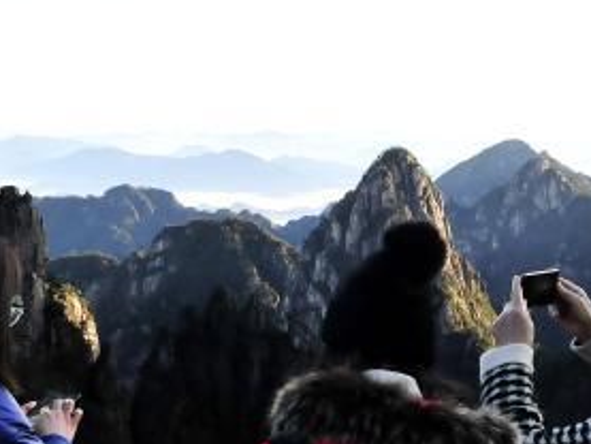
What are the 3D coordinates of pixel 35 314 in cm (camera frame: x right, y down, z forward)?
(-1430, 510, 5703)

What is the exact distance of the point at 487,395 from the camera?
94.2 inches

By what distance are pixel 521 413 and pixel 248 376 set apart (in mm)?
55793

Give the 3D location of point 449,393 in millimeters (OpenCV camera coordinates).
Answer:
(333, 373, 2261)

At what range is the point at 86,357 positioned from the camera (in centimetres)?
5923

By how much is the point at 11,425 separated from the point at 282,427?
553mm

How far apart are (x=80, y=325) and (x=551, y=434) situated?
62.8 m

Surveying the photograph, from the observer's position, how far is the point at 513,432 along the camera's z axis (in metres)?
2.16

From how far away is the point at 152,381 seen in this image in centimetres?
5578

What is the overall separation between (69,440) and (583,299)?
1.38 meters

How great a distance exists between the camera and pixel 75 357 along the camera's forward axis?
5702cm

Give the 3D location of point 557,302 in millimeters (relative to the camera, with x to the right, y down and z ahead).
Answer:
(686, 211, 2756)

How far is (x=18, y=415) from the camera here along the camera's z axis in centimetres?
213

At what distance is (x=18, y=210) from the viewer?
2471 inches

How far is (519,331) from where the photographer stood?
2482 millimetres

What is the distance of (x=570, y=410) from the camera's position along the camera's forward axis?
239 feet
